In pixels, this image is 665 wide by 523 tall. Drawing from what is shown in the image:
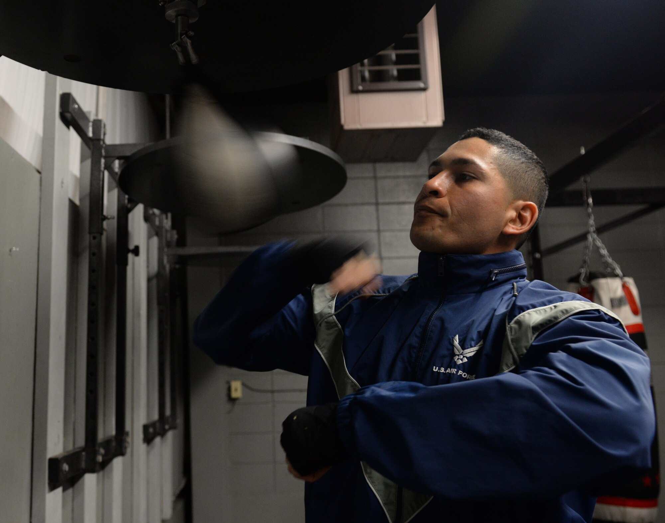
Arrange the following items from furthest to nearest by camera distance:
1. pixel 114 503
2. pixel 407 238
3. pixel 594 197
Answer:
pixel 407 238
pixel 594 197
pixel 114 503

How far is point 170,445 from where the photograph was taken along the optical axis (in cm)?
306

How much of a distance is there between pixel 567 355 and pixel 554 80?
3.63 metres

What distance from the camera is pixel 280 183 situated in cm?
75

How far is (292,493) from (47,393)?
2.58m

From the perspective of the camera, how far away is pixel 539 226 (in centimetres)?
385

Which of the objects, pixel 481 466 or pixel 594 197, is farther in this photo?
pixel 594 197

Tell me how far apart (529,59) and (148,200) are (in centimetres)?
289

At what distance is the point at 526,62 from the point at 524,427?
3396 millimetres

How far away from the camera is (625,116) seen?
415 centimetres

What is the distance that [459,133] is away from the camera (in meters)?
4.03

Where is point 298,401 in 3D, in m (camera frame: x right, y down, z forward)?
(-0.22, 0.91, 3.64)

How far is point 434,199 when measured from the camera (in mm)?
1086

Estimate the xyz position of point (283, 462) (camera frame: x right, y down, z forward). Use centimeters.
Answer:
(-32, 130, 363)

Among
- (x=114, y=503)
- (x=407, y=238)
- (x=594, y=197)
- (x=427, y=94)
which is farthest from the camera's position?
(x=407, y=238)

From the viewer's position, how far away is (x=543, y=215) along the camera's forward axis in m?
4.04

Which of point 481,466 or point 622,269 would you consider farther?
point 622,269

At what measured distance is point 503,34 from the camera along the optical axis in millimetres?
3230

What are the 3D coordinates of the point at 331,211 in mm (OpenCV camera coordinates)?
(-10, -343, 3867)

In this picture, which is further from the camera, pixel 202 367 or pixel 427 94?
pixel 202 367

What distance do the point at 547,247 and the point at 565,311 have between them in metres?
3.29

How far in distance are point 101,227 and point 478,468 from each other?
1.32 meters

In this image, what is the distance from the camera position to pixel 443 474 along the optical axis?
670mm
